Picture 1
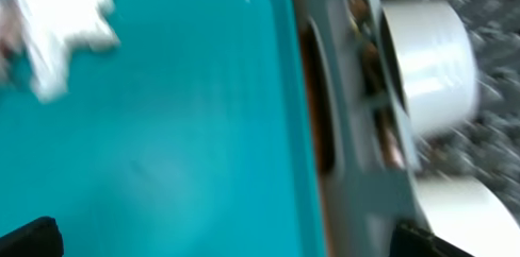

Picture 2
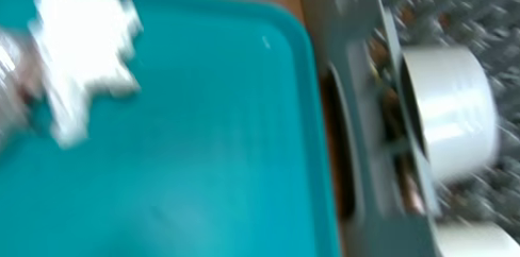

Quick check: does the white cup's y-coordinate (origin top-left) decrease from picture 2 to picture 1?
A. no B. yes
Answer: B.
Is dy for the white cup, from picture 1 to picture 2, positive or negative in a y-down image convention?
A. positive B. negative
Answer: A.
